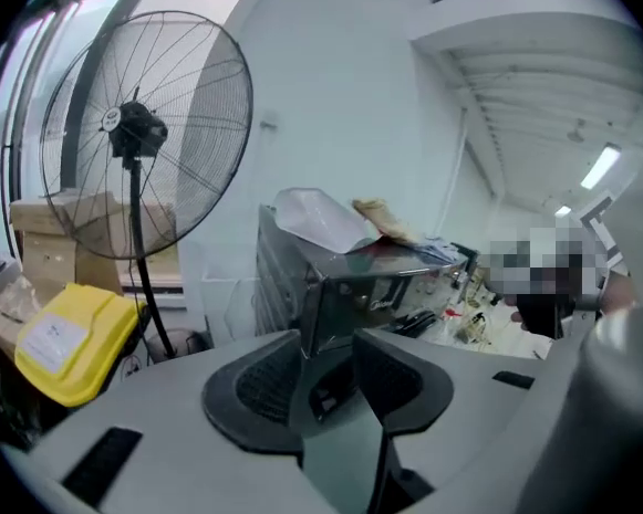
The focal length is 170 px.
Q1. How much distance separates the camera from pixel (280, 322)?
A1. 343 mm

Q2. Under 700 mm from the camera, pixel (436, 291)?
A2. Yes

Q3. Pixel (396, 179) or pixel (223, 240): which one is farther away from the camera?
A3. Pixel (396, 179)

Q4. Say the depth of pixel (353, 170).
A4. 966 mm

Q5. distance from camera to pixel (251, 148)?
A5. 673 mm

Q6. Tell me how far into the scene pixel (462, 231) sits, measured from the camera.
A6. 2443 mm

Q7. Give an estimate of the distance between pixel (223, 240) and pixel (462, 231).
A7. 3457 mm

